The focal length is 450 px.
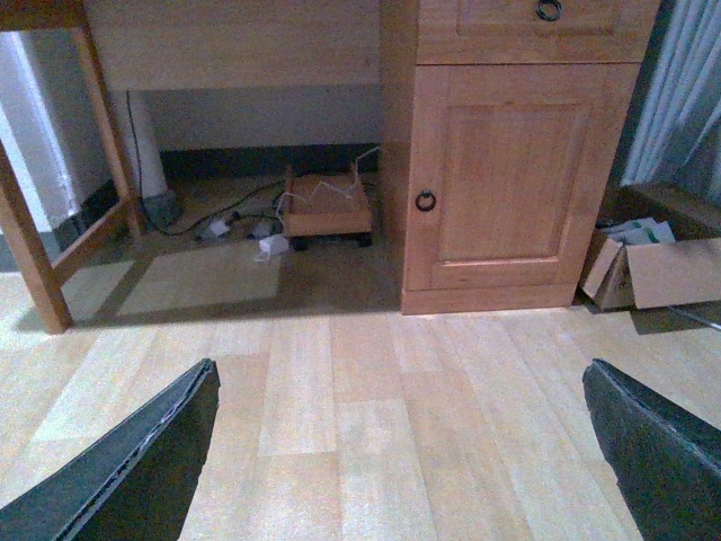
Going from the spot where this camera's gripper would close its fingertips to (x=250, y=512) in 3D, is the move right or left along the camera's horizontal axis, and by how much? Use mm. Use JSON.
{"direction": "left", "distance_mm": 167}

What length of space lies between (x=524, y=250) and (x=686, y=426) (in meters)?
0.954

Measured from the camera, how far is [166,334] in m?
0.990

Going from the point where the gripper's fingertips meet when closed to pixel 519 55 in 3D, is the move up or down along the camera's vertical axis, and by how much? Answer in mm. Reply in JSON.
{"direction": "up", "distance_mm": 409}

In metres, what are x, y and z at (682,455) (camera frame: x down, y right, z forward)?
(0.030, 0.053, 0.073)

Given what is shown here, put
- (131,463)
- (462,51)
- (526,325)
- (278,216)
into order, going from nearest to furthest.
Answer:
1. (131,463)
2. (462,51)
3. (526,325)
4. (278,216)

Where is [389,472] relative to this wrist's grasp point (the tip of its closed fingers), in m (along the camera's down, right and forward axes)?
(0.283, 0.036, 0.593)

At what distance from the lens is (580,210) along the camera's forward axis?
937 millimetres

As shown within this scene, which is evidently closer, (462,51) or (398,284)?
(462,51)

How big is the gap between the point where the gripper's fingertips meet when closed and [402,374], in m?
0.798

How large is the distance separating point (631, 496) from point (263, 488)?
0.681 m

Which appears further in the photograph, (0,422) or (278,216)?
(278,216)

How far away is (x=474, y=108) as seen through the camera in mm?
821

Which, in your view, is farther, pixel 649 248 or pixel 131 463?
pixel 649 248

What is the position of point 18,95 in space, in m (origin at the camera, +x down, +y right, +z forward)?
(-0.429, -0.813, 1.056)

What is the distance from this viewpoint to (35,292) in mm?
936

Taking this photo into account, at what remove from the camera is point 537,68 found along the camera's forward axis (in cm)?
79.3

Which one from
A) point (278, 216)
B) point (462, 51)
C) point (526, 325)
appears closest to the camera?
point (462, 51)

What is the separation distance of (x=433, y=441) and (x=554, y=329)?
41.7cm

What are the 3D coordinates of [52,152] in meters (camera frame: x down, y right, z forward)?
(-0.319, -0.799, 1.150)

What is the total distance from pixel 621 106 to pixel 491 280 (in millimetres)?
419

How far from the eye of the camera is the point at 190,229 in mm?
1445

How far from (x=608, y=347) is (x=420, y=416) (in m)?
0.447

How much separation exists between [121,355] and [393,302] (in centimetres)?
60.8

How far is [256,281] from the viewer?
3.838ft

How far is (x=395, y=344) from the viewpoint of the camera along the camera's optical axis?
0.951 m

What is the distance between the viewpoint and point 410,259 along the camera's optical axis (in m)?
0.973
